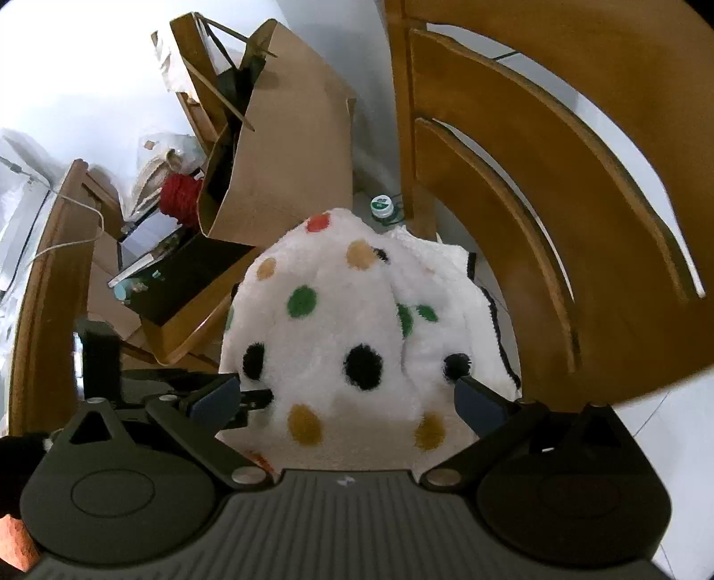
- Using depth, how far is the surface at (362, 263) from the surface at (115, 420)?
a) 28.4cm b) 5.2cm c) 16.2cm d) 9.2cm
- a) 28.4cm
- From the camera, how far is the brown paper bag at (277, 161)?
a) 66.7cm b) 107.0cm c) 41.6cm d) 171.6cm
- c) 41.6cm
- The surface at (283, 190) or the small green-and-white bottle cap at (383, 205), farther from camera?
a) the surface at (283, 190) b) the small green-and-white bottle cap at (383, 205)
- b) the small green-and-white bottle cap at (383, 205)
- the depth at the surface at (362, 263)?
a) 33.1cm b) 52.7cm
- a) 33.1cm
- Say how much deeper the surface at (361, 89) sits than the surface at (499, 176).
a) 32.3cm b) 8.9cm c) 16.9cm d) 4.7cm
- a) 32.3cm
